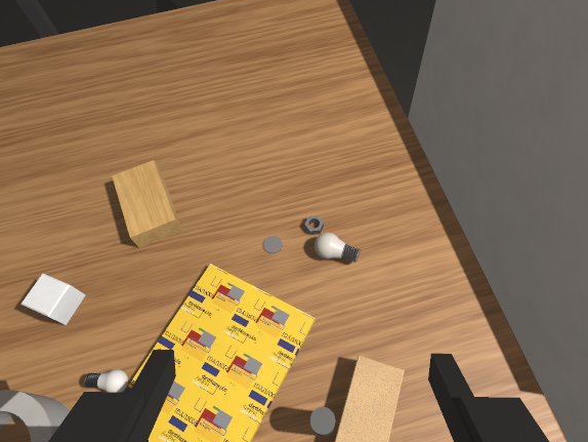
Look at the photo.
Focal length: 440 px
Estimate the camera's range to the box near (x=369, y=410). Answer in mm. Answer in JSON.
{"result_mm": 397}
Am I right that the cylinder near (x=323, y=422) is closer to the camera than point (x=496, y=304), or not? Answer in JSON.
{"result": true}
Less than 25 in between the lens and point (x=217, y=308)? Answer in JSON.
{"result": true}
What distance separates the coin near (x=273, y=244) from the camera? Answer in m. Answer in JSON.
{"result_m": 0.509}
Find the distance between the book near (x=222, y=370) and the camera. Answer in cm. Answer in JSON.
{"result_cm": 44.1}
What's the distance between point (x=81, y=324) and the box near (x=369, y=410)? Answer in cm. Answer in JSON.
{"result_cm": 31.5}
